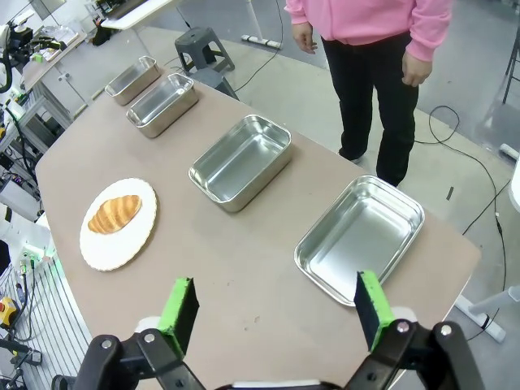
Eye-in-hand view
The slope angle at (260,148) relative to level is 3°.
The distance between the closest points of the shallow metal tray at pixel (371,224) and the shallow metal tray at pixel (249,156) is 126 millimeters.
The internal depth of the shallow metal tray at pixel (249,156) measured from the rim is 52 millimeters.
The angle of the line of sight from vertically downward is 34°.
